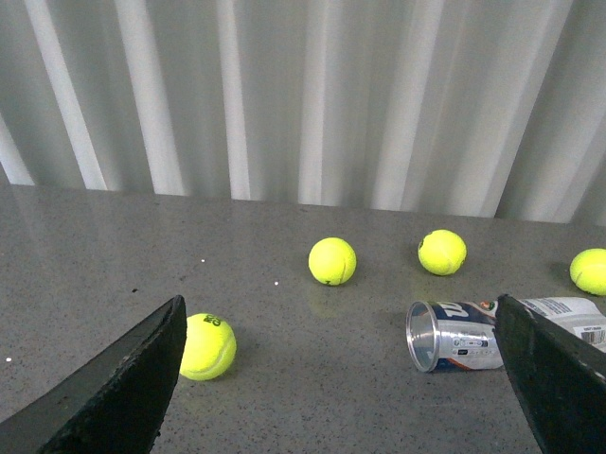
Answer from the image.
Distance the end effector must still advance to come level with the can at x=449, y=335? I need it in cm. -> Approx. 20.7 cm.
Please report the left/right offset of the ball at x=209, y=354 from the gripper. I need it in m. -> 0.099 m to the left.
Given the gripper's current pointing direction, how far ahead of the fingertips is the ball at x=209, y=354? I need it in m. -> Approx. 0.181 m.
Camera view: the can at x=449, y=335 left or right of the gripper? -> Right.
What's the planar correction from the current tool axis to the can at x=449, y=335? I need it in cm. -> 14.4 cm to the right, then 21.8 cm down.
